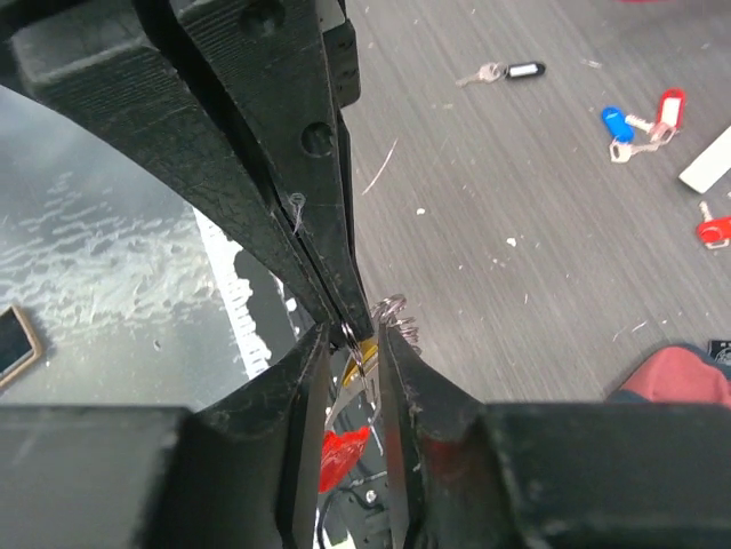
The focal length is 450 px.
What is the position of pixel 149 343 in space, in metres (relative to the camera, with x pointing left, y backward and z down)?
(0.249, -0.529, 0.076)

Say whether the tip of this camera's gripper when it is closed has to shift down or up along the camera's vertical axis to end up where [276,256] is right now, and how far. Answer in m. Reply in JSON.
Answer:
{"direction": "up", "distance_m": 0.024}

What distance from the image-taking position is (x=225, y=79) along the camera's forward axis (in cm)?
8.3

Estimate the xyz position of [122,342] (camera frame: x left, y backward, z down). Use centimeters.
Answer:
(28.4, -53.4, 7.5)

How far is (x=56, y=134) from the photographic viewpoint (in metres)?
0.620

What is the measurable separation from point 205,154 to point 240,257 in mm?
454

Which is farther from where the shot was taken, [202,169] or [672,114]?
[672,114]

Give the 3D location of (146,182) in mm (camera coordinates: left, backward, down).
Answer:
(276, -579, -126)

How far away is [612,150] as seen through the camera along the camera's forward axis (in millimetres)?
497

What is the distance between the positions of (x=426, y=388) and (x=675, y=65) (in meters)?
0.607

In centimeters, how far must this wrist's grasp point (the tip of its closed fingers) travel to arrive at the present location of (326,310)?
1.3

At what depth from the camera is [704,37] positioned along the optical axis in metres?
0.511

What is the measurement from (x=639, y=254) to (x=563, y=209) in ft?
0.293

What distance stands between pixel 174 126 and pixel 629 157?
538 millimetres

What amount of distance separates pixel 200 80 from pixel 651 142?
552mm

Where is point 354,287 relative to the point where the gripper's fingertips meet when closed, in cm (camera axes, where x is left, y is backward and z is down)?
(-0.1, 0.8, -1.5)

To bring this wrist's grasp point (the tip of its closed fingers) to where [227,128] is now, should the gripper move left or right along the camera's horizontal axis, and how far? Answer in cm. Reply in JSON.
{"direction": "left", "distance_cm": 2.6}

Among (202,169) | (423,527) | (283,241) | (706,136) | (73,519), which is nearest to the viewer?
(73,519)

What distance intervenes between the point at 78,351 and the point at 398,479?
0.564 meters

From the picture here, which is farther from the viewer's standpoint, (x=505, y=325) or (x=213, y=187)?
(x=505, y=325)

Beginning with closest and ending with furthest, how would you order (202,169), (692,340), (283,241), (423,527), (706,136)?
(423,527), (202,169), (283,241), (692,340), (706,136)

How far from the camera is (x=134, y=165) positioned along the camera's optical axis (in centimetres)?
58.9

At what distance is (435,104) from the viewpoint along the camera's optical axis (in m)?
0.544

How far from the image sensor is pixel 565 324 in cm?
46.6

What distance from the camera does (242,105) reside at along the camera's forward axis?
89 millimetres

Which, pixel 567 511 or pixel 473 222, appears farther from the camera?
pixel 473 222

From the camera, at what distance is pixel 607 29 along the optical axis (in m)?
0.532
